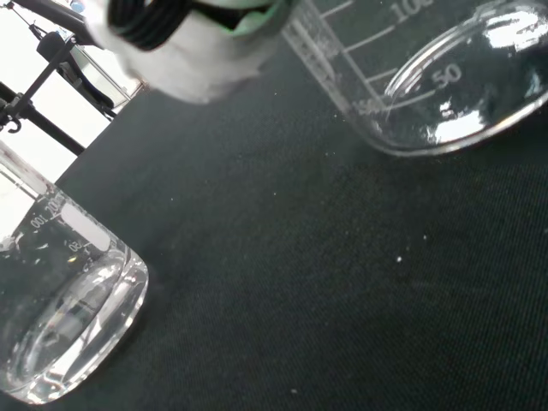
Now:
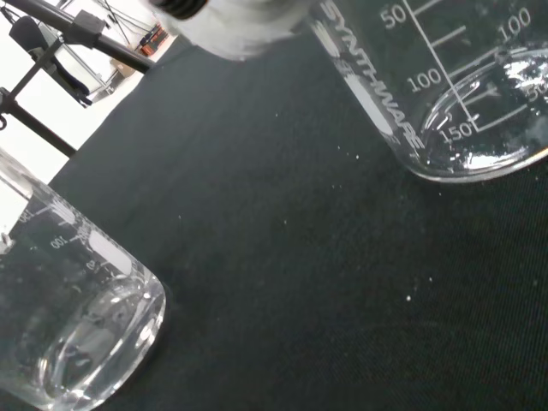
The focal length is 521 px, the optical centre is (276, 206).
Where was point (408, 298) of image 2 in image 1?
[399, 259]
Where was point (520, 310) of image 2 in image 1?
[526, 262]
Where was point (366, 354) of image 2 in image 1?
[348, 322]
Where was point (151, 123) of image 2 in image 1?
[155, 117]
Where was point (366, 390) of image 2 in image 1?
[345, 360]
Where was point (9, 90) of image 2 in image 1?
[24, 93]
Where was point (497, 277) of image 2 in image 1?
[501, 229]
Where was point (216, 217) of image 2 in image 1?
[206, 196]
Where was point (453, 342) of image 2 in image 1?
[446, 303]
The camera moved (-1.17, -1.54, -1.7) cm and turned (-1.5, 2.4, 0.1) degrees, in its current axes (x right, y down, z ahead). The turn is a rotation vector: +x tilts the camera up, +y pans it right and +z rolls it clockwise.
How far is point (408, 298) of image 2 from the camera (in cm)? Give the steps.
Same point in image 1: (399, 259)
Lens distortion: small
Without the rotation = (399, 259) rotated by (1.5, -2.4, -0.1) degrees = (376, 245)
Disparity in y = 245 - 298 = -53 px
Pixels from centre = 245 - 206 = 39 px
Depth = (focal length * move down - pixels from centre * move ahead) / disparity = (521 * (-1.54) - 39 * (-1.7)) / (-53) = (-802.34 - (-66.3)) / (-53) = -736.04 / (-53) = 13.9 cm
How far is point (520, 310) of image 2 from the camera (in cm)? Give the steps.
Same point in image 1: (526, 262)
Lens distortion: small
Without the rotation = (526, 262) rotated by (1.5, -2.4, -0.1) degrees = (499, 247)
Disparity in y = 247 - 310 = -63 px
Pixels from centre = 247 - 206 = 41 px
Depth = (focal length * move down - pixels from centre * move ahead) / disparity = (521 * (-1.54) - 41 * (-1.7)) / (-63) = (-802.34 - (-69.7)) / (-63) = -732.64 / (-63) = 11.6 cm
